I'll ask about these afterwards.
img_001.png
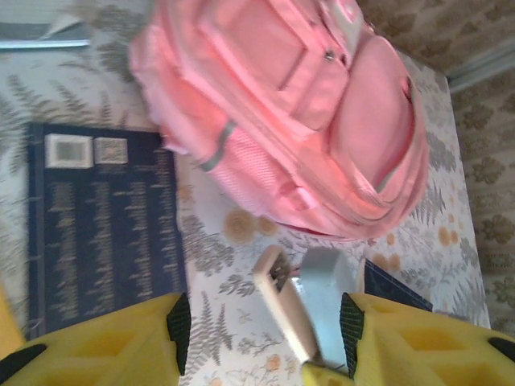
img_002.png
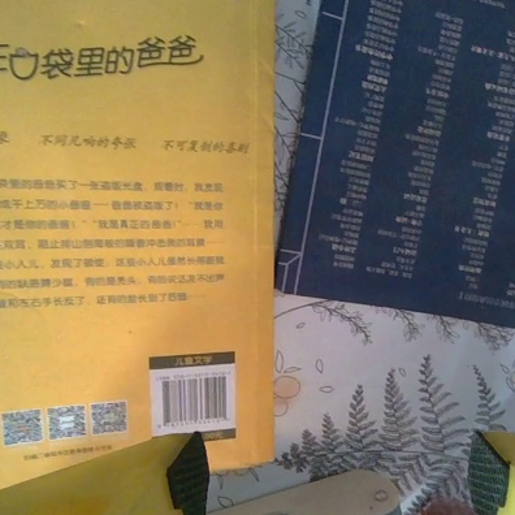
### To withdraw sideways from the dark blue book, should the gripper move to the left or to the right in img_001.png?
Right

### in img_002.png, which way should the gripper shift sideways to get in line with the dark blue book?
Right

